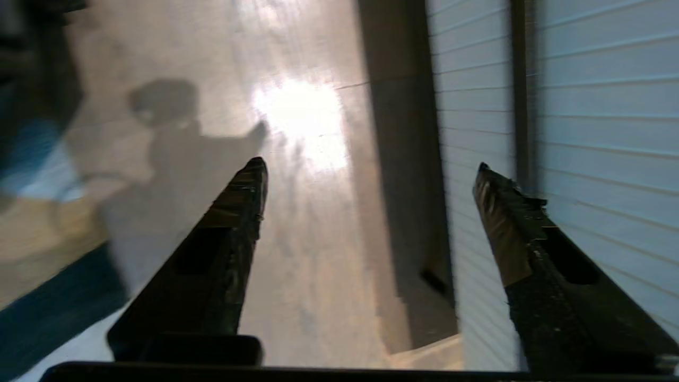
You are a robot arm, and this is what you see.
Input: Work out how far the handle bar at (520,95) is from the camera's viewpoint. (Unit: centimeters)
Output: 27.2 cm.
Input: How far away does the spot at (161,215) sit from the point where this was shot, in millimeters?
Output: 464 mm.
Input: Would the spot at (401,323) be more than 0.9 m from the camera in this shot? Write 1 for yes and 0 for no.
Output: 0
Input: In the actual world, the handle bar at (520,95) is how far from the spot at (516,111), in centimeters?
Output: 1.4 cm.
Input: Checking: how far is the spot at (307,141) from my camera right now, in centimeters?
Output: 49.8 cm.
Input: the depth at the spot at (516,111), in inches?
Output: 11.0 in.
